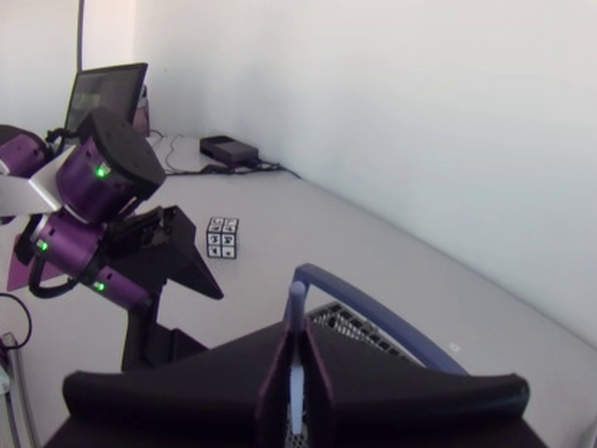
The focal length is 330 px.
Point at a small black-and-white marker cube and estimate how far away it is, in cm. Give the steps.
Pixel: (223, 224)
Edge pixels: (222, 217), (222, 257)
Span in pixels = 257 - 217 = 40 px
Physical span ≈ 8.1 cm
Depth = focal length · physical span / span in pixels = 330 · 8.1 / 40 = 66.8 cm
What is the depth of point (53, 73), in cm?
163.7
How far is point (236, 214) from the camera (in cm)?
80.8
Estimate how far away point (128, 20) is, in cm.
181.4
